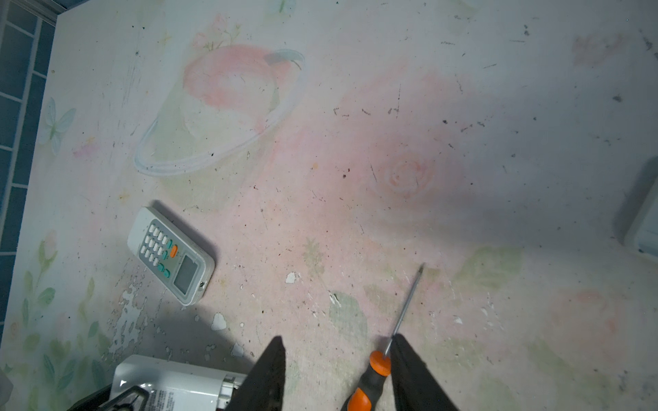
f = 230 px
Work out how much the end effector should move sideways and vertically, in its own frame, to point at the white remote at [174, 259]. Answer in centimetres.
Left 17.9 centimetres; down 7.2 centimetres
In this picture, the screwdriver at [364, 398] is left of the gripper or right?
Right
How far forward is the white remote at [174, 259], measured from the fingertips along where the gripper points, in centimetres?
Roughly 15.4 centimetres
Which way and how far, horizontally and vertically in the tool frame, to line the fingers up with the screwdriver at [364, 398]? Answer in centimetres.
Right 2.4 centimetres; down 10.9 centimetres
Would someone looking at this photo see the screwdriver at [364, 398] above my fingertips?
No
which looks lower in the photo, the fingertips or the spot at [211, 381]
The spot at [211, 381]
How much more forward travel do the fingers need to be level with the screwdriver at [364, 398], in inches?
Roughly 1.5 inches
